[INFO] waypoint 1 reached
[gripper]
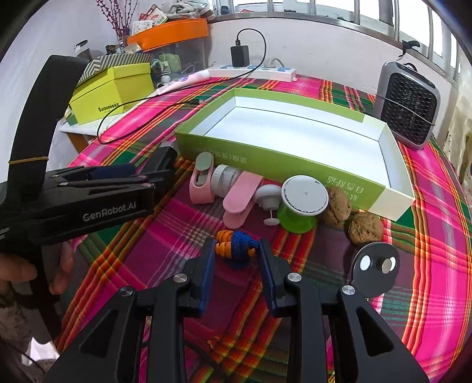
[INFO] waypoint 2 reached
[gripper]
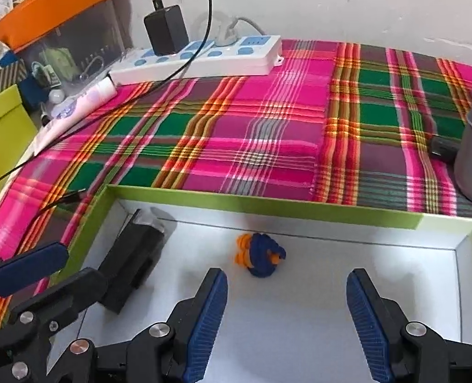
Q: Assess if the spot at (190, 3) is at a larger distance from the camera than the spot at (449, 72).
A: yes
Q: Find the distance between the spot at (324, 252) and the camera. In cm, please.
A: approx. 15.7 centimeters
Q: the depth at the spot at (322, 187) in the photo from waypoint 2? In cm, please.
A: approx. 19.1 centimeters
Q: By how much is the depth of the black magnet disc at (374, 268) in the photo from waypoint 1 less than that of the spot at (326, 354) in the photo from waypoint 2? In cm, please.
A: 3.2 centimeters
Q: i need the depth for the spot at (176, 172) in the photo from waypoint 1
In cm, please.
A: approx. 18.6 centimeters
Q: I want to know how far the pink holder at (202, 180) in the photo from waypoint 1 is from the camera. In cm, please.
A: approx. 15.2 centimeters
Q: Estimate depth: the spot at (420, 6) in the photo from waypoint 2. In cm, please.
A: approx. 29.2 centimeters
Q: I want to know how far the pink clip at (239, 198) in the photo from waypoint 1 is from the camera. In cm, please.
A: approx. 13.0 centimeters
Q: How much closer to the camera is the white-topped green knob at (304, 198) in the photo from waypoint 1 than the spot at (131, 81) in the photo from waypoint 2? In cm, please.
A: 26.1 centimeters
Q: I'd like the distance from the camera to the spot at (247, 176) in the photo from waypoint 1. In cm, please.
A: approx. 14.3 centimeters
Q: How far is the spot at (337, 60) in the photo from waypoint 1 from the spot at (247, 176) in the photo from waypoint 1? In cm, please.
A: approx. 55.8 centimeters
